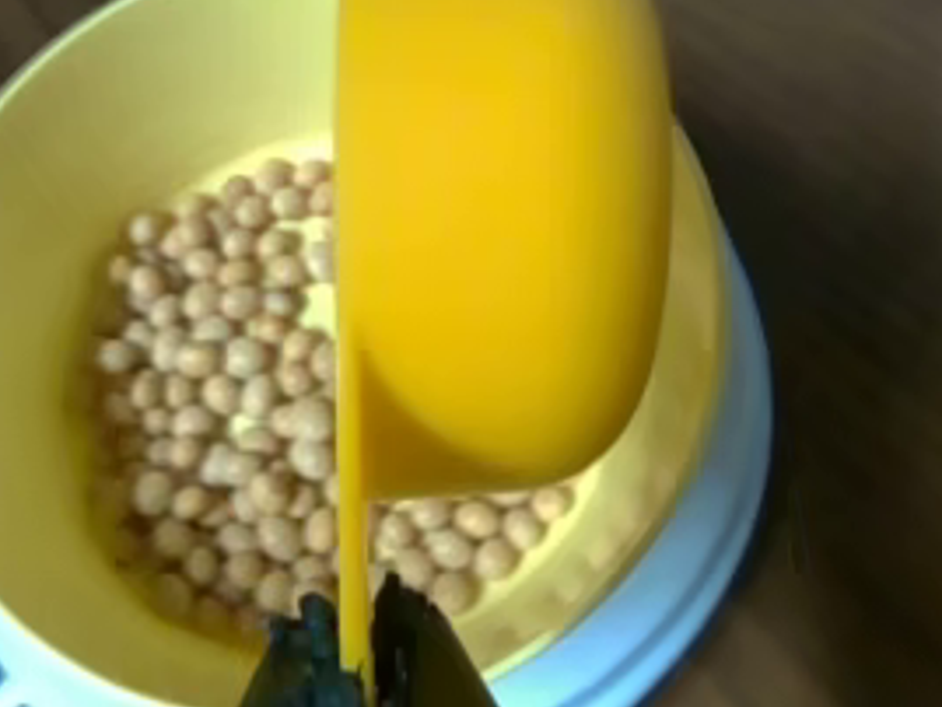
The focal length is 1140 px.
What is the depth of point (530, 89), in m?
0.098
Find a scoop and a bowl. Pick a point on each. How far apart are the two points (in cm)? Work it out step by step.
Scoop: pixel (499, 99), depth ≈ 9.8 cm
Bowl: pixel (180, 85), depth ≈ 19.6 cm
Difference across the image ≈ 4.5 cm
Depth difference = 19.6 - 9.8 = 9.8 cm
Distance = sqrt(difference across the image^2 + depth difference^2) = sqrt(4.5^2 + 9.8^2) = 10.8 cm
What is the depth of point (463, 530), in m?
0.181
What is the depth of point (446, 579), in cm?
17.7
